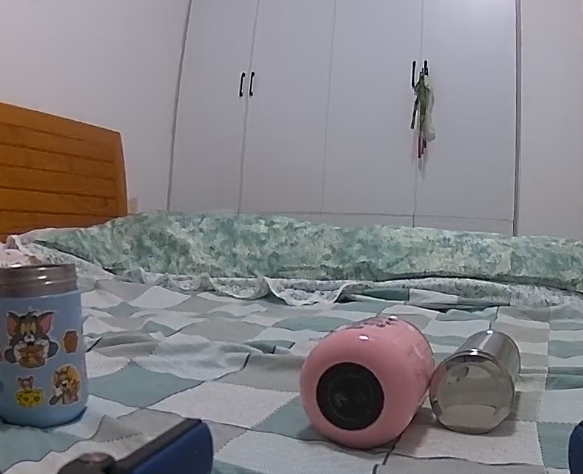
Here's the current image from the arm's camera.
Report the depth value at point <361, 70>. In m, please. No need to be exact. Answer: about 2.43m
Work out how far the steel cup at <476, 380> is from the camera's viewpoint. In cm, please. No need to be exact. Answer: about 37cm
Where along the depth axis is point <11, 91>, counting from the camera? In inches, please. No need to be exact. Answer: about 72in
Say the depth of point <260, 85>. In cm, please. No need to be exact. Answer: about 263cm
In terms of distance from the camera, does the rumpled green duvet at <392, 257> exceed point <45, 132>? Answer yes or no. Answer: no
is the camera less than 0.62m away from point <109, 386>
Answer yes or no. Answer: yes
